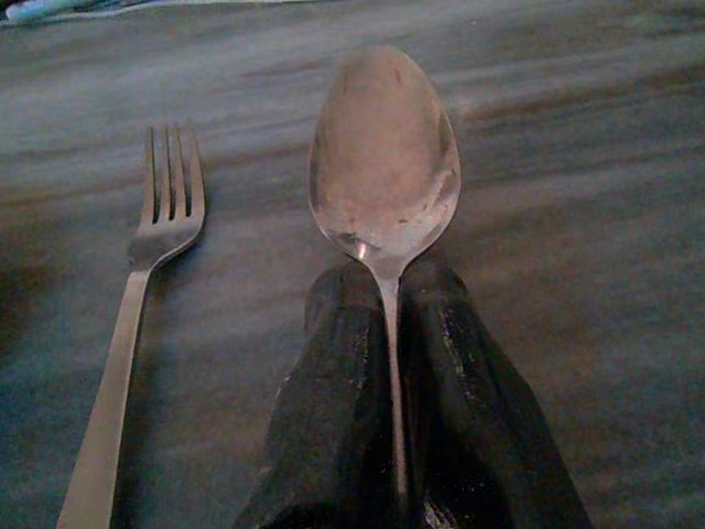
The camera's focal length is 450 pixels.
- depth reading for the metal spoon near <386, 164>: 12.4cm
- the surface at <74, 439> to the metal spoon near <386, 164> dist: 9.9cm
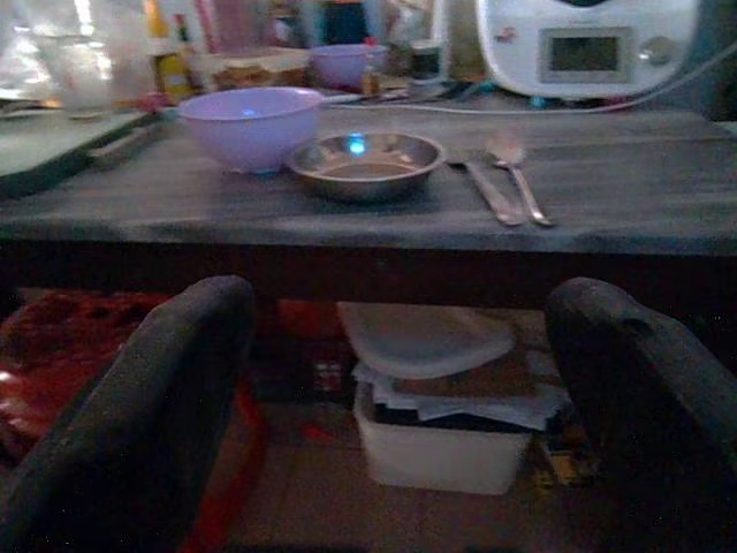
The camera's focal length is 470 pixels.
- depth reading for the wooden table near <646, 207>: 38.3cm
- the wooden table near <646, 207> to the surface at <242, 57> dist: 60.5cm
